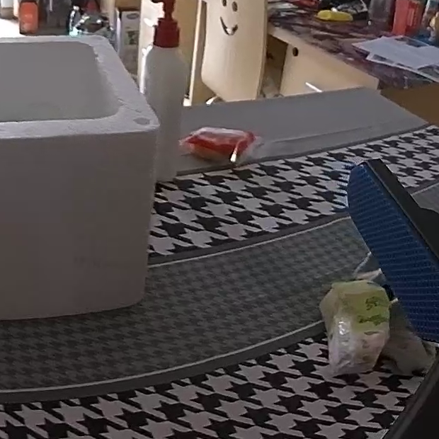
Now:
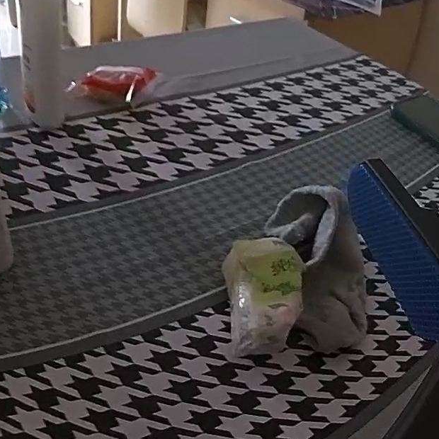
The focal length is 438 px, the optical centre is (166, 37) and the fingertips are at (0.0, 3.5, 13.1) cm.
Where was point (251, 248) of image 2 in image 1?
[349, 288]
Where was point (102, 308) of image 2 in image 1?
[221, 337]
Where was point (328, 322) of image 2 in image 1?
[407, 349]
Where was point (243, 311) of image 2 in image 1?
[344, 337]
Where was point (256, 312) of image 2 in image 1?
[355, 338]
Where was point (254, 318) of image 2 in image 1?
[353, 343]
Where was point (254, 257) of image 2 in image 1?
[352, 294]
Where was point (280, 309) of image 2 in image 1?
[373, 335]
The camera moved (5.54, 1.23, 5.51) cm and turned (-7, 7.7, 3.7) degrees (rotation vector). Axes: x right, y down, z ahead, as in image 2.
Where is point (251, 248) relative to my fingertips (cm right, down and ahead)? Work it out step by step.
In image 1: (349, 288)
Lens distortion: too large to triangulate
Depth by eye ≈ 24.4 cm
Right of the camera ≈ 5.2 cm
Down from the camera ≈ 13.1 cm
From the fingertips = (right, down, depth) - fingertips = (5.2, 13.1, 24.4) - (0.0, 3.5, 13.1) = (5.2, 9.6, 11.3) cm
Would the fingertips close on that exact spot? no
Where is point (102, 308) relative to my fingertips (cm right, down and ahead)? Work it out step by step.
In image 1: (221, 337)
Lens distortion: too large to triangulate
Depth by eye ≈ 23.4 cm
Right of the camera ≈ -4.0 cm
Down from the camera ≈ 17.0 cm
From the fingertips = (right, down, depth) - fingertips = (-4.0, 17.0, 23.4) - (0.0, 3.5, 13.1) = (-4.0, 13.5, 10.3) cm
Would the fingertips close on that exact spot? no
